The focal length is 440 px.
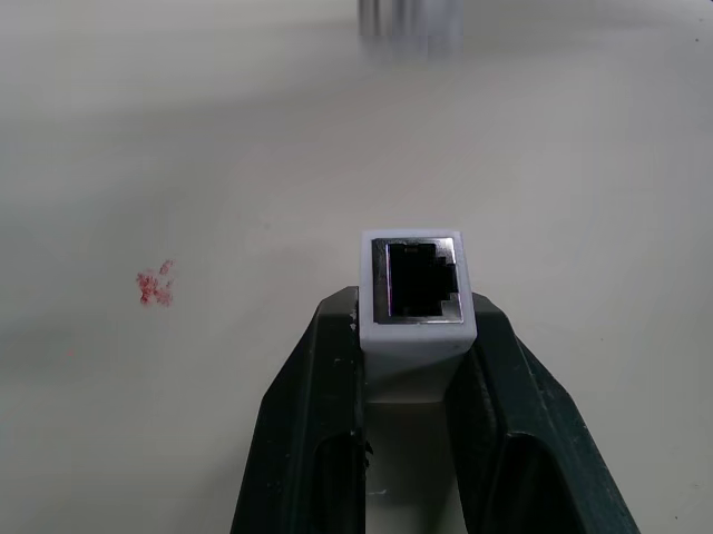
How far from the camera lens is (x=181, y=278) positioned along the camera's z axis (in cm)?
11.0

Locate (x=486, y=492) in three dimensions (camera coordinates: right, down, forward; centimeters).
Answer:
(1.9, 3.3, 6.5)

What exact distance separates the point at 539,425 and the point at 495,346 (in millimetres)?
14

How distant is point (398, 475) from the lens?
0.082 m

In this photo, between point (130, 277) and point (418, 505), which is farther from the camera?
point (130, 277)

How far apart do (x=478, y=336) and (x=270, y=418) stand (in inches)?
1.40

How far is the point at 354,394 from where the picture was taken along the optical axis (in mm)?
63

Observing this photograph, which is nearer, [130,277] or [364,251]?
[364,251]

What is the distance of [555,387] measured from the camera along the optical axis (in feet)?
0.217

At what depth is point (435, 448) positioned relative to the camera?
8.5 centimetres

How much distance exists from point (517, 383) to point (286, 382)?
3.5 cm

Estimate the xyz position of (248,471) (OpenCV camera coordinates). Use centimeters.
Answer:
(-1.4, 2.7, 5.8)

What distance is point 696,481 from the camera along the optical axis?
8.4cm

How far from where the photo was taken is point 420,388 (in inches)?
3.29

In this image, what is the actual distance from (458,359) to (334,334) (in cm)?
2.2

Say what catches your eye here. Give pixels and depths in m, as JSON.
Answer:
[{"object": "table", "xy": [154, 284], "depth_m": 0.110}, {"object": "white coupler", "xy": [414, 294], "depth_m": 0.075}]

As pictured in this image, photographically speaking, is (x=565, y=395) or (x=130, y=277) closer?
(x=565, y=395)

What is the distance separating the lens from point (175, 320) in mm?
104
